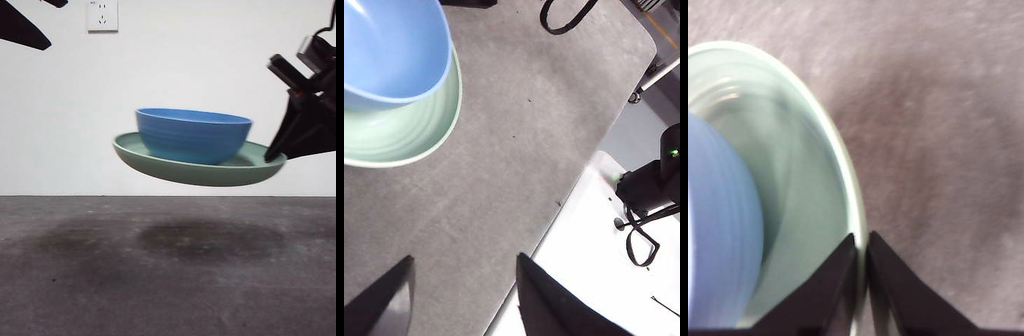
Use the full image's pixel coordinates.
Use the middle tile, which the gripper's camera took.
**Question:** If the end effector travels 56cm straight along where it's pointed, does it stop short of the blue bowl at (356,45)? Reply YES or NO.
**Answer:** NO

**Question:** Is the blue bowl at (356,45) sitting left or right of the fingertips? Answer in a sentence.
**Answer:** Aligning the TCP with the blue bowl at (356,45) requires a shift to the left.

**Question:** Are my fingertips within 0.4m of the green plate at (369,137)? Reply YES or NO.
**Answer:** YES

